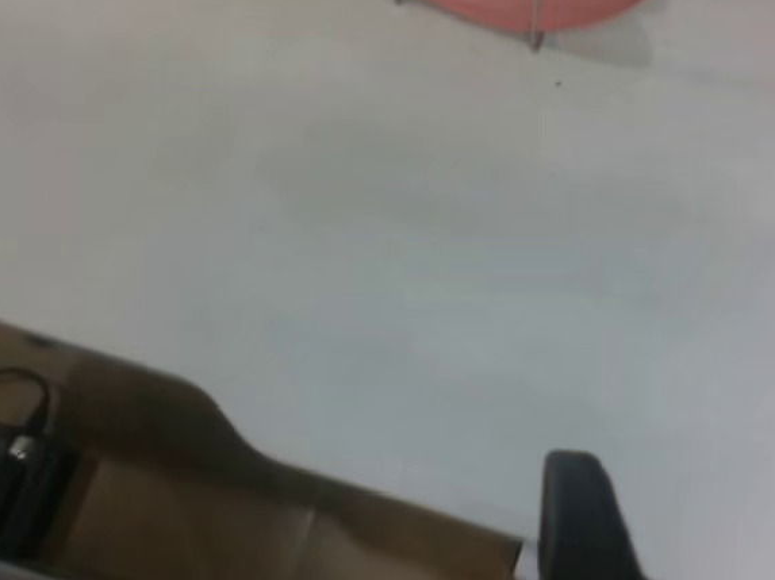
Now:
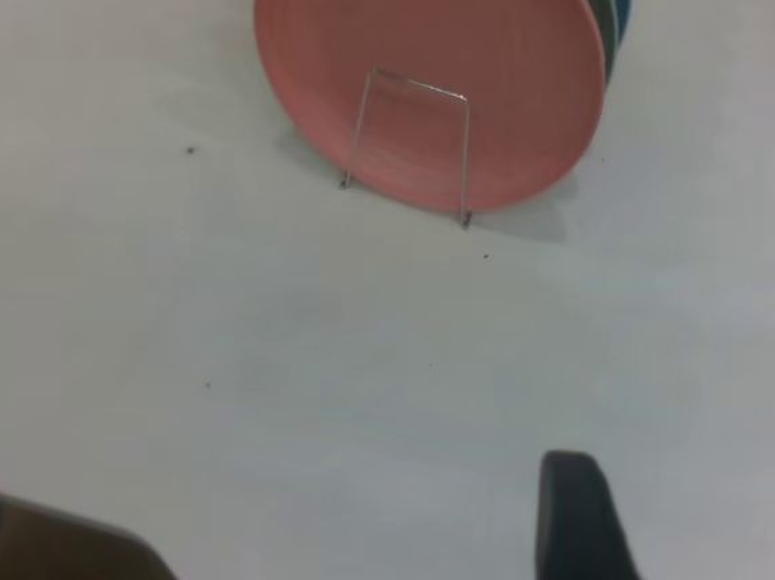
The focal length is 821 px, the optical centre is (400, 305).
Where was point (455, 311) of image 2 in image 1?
[520, 150]
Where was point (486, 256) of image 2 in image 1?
[558, 85]
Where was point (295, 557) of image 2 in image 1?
[349, 409]
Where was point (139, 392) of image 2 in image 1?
[187, 238]
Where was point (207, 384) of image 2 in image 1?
[256, 230]
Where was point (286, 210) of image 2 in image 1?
[335, 31]
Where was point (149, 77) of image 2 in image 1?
out of view
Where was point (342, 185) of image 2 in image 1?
[398, 0]
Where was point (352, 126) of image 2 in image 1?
out of view
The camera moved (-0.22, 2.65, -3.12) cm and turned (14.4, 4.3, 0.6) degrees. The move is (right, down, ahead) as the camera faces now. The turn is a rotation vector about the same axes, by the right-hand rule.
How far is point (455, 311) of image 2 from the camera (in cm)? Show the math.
Same point in image 1: (520, 150)
Lens distortion: small
Without the rotation = (520, 150) rotated by (-14.4, -4.3, -0.6) degrees = (455, 358)
Disparity in y = 358 - 311 = 47 px
Pixels from centre = 358 - 305 = 53 px
Depth = (focal length * move down - pixels from centre * move ahead) / disparity = (821 * 2.65 - 53 * (-3.12)) / 47 = (2175.65 - (-165.36)) / 47 = 2341.01 / 47 = 49.8 cm
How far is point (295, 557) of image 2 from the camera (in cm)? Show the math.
Same point in image 1: (349, 409)
Lens distortion: small
Without the rotation = (349, 409) rotated by (-14.4, -4.3, -0.6) degrees = (283, 633)
Disparity in y = 633 - 557 = 76 px
Pixels from centre = 633 - 305 = 328 px
Depth = (focal length * move down - pixels from centre * move ahead) / disparity = (821 * 2.65 - 328 * (-3.12)) / 76 = (2175.65 - (-1023.36)) / 76 = 3199.01 / 76 = 42.1 cm
